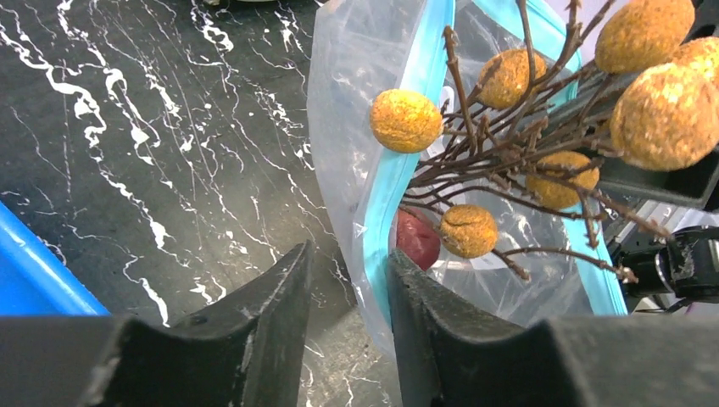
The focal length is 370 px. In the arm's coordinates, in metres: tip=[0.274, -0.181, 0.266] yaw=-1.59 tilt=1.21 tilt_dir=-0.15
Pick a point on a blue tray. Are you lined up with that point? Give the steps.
Blue tray: at (43, 292)
Going straight down, the gripper lands at: (348, 253)
Offset right in the image ≈ -0.152 m
Offset up in the image ≈ -0.011 m
Image right, in the arm's axes = (cos(yaw), sin(yaw)) = (cos(-1.59), sin(-1.59)) = (-0.019, -1.000)
Image up, in the arm's axes = (-sin(yaw), cos(yaw)) = (1.000, -0.019)
Move = offset right × image right + offset up × image up = -0.152 × (-0.019, -1.000) + (-0.011) × (1.000, -0.019) = (-0.008, 0.152) m
Goal = tip + move = (0.274, -0.181) + (-0.008, 0.152) = (0.266, -0.029) m
Distance to move = √((-0.008)² + 0.152²) = 0.152 m
Lined up (within 0.02 m)? 0.152 ≥ 0.02, so no
